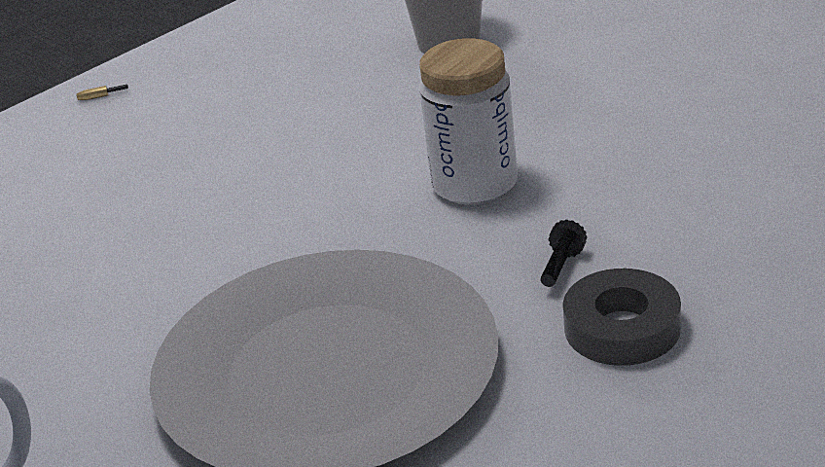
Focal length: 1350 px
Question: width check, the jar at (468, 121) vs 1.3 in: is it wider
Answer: Yes.

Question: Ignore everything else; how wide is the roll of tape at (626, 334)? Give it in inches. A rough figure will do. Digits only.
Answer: 3

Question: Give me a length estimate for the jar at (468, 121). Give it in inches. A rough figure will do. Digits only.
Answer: 5

